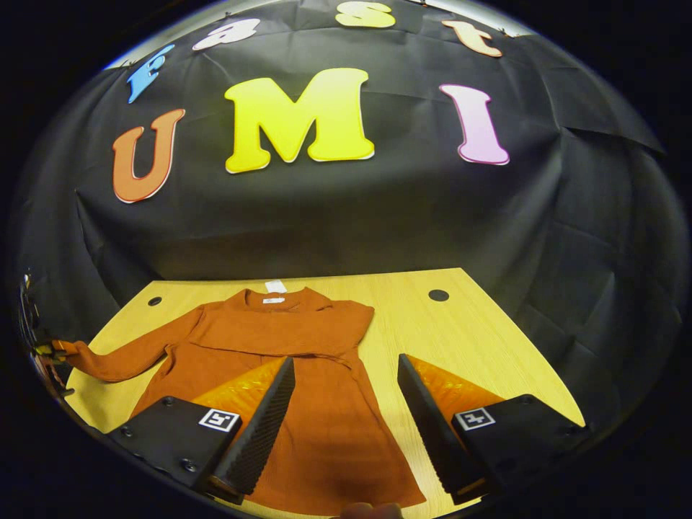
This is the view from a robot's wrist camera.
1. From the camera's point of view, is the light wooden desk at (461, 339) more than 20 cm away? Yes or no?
yes
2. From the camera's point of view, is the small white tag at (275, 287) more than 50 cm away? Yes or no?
yes
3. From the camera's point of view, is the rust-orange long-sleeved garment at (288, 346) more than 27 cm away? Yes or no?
yes
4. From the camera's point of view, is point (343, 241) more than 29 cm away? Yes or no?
yes
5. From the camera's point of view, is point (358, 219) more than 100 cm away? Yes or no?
no
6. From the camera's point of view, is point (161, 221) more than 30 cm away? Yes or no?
yes
